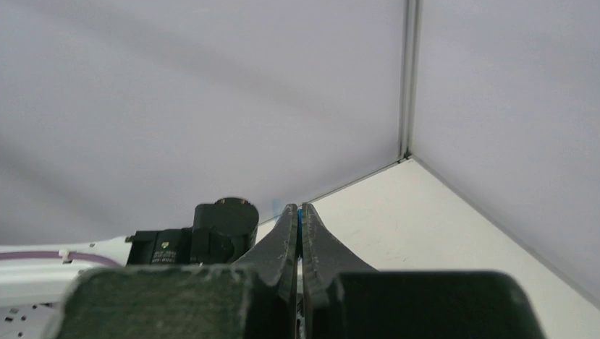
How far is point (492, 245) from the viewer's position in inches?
26.39

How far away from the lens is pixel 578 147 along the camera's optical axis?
1.621 ft

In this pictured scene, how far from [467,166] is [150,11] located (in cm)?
73.7

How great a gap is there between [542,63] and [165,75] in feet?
2.118

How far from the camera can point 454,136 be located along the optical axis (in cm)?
74.5

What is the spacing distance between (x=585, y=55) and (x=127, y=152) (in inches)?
31.11

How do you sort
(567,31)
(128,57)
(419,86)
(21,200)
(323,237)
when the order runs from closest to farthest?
(323,237)
(567,31)
(128,57)
(21,200)
(419,86)

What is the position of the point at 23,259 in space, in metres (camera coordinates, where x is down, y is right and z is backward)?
(0.089, -0.274, -0.309)

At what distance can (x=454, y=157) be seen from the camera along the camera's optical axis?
776mm

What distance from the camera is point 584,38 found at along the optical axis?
17.00 inches

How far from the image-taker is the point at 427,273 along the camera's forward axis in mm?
33

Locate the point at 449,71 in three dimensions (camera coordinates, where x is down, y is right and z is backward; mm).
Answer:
(-214, 328, -679)

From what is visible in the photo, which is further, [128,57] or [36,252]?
[128,57]

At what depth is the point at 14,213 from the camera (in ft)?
2.023

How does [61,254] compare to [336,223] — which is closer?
[61,254]

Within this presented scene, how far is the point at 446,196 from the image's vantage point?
79.2 cm

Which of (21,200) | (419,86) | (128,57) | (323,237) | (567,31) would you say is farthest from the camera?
(419,86)

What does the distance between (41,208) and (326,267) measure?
2.525 feet

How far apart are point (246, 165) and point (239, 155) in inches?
1.39

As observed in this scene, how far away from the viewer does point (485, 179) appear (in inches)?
27.89

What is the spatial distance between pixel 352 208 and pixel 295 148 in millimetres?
216

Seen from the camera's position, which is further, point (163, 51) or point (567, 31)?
point (163, 51)

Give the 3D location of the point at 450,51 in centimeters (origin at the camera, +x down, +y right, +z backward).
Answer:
(-24.9, 31.8, -65.5)
